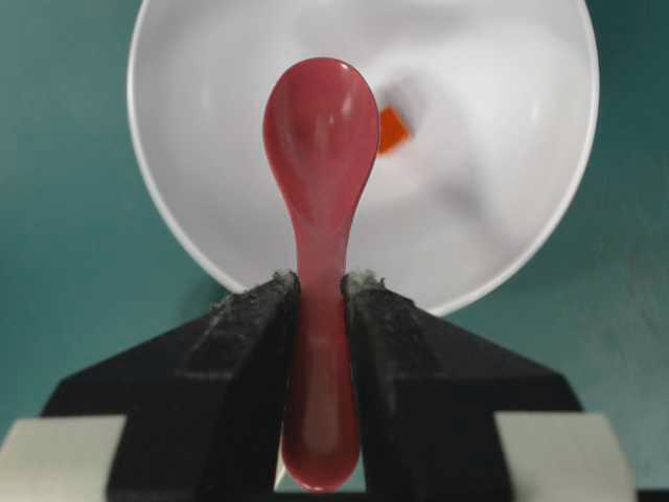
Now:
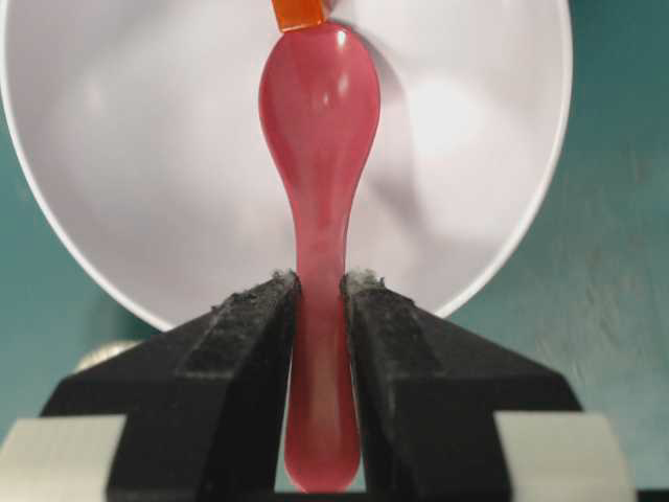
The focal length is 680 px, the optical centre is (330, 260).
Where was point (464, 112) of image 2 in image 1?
[511, 118]
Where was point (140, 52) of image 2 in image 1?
[239, 71]
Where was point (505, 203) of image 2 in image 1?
[544, 190]
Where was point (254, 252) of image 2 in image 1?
hidden
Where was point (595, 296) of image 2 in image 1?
[634, 289]
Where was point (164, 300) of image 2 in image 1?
[252, 273]
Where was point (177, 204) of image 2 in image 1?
[264, 198]
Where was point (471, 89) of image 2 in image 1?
[517, 98]
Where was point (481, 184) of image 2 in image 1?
[524, 177]
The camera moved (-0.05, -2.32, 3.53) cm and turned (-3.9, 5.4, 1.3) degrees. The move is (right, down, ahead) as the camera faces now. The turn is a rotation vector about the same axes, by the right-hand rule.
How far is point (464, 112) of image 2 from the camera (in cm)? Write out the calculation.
Same point in image 1: (511, 118)
Lens distortion: small
With the camera's turn undone = (511, 118) rotated by (3.9, -5.4, -1.3) degrees = (443, 69)
Shift in y = 69 - 112 = -43 px
Pixels from centre = 69 - 260 = -191 px
Depth = (focal length × move down - pixels from centre × move ahead) / shift = (680 × (-2.32) - (-191) × 3.53) / (-43) = (-1577.6 - (-674.23)) / (-43) = -903.37 / (-43) = 21.0 cm
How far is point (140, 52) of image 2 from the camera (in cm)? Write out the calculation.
Same point in image 1: (239, 71)
Lens distortion: small
With the camera's turn undone = (239, 71) rotated by (3.9, -5.4, -1.3) degrees = (165, 19)
Shift in y = 19 - 52 = -33 px
Pixels from centre = 19 - 260 = -241 px
Depth = (focal length × move down - pixels from centre × move ahead) / shift = (680 × (-2.32) - (-241) × 3.53) / (-33) = (-1577.6 - (-850.73)) / (-33) = -726.87 / (-33) = 22.0 cm
